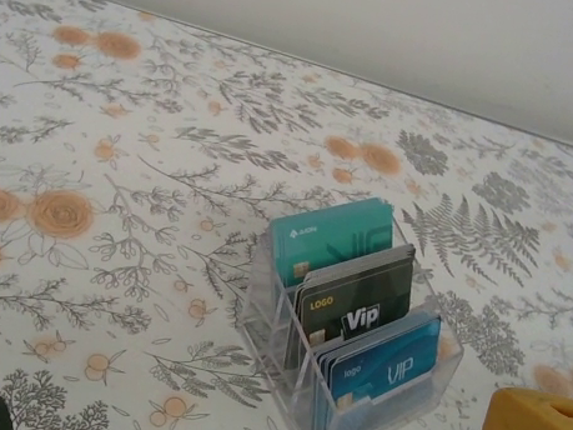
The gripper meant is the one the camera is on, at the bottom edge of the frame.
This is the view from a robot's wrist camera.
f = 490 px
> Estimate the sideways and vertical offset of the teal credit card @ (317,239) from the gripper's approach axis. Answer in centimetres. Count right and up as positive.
[+4.3, -5.3]
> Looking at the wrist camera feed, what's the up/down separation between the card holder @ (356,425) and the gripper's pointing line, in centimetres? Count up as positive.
-13.6
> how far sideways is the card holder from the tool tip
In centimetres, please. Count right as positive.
+6.2
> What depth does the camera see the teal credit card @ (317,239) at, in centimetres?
28.3
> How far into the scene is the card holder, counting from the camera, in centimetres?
26.5
